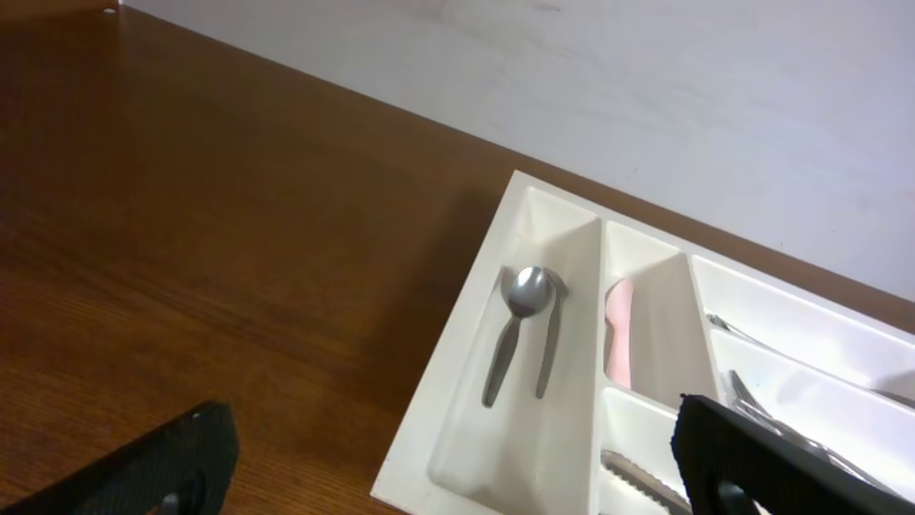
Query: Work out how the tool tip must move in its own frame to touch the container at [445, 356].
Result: 0.5 centimeters left, 5.3 centimeters down, 9.0 centimeters forward
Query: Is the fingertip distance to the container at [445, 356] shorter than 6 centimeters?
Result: No
